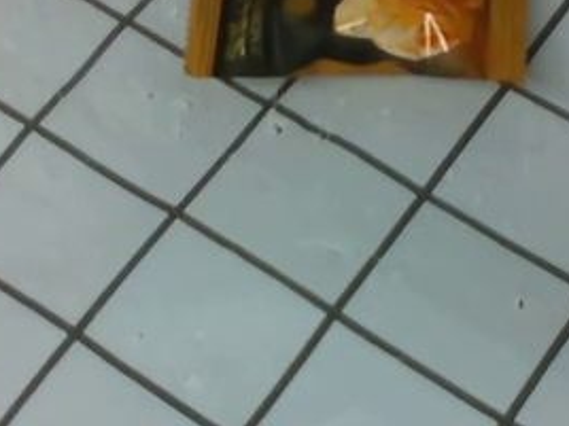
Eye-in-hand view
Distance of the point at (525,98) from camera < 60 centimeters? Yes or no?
Yes
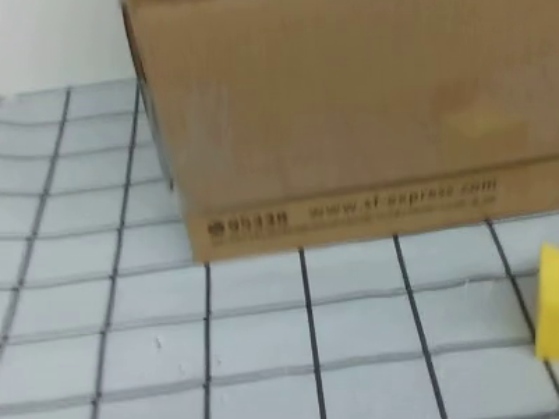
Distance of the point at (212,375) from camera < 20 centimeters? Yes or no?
No
